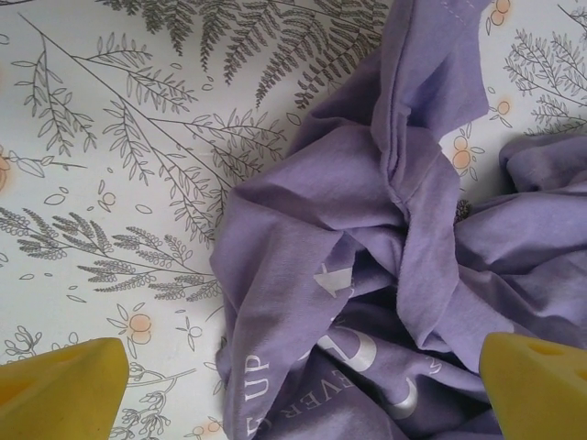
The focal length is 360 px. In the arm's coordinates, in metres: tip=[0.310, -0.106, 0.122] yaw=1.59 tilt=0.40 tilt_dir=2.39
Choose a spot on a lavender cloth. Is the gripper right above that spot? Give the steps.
Lavender cloth: pixel (363, 302)
Going straight down, the gripper lands at: (263, 282)
Error right in the picture: about 0.059 m
Error up in the picture: about -0.027 m
Picture right, in the arm's axes = (cos(yaw), sin(yaw)) = (cos(1.59), sin(1.59)) = (-0.019, 1.000)
Picture up, in the arm's axes = (-sin(yaw), cos(yaw)) = (-1.000, -0.019)
Move = error right * picture right + error up * picture up = 0.059 * (-0.019, 1.000) + (-0.027) * (-1.000, -0.019) = (0.026, 0.060) m
New position = tip + move = (0.310, -0.106) + (0.026, 0.060) = (0.336, -0.046) m
Length of the move = sqrt(0.026^2 + 0.060^2) = 0.065 m
Lined up (within 0.02 m)? 0.065 >= 0.02, so no
